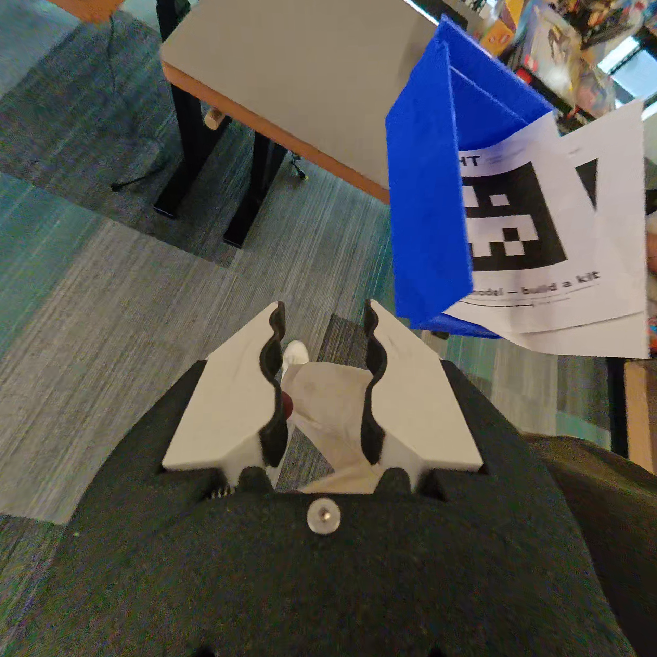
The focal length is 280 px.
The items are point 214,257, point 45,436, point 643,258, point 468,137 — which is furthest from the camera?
point 214,257

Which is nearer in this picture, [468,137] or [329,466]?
[468,137]

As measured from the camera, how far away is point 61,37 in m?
1.089

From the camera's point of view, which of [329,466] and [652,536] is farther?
[329,466]

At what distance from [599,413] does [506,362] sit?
0.732 meters

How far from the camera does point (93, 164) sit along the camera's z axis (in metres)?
1.024

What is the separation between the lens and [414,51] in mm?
669

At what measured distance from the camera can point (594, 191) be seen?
0.976 ft

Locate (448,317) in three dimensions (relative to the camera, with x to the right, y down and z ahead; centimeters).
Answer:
(12.5, -1.2, 28.6)

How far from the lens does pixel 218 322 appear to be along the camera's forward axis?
1046 millimetres

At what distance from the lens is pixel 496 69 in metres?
0.308

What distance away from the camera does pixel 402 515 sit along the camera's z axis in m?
0.050

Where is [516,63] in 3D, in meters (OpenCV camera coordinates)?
(0.351, -0.495, 0.515)

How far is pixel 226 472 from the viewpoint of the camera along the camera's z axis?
0.062 metres

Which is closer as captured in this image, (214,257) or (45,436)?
(45,436)

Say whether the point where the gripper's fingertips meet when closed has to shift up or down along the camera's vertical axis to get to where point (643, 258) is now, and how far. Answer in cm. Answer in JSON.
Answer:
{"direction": "up", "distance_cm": 4.9}

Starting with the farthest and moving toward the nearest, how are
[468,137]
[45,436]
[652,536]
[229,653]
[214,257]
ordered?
[214,257] → [45,436] → [468,137] → [652,536] → [229,653]

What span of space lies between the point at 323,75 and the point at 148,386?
3.254ft

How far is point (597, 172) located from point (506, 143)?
0.130 meters

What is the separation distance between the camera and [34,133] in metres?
0.983

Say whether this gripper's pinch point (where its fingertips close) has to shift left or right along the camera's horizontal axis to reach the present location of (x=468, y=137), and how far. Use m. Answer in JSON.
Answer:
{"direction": "right", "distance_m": 0.199}

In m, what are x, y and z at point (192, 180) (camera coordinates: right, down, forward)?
(-0.548, -0.595, 1.111)

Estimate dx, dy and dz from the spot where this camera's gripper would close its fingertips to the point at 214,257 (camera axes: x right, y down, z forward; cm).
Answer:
(-45.4, -26.9, 94.3)

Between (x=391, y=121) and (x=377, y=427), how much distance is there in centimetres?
39.8

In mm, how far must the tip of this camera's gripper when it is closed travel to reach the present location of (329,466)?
1061

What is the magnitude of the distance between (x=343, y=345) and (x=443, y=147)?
977 millimetres

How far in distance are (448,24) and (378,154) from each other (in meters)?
0.287
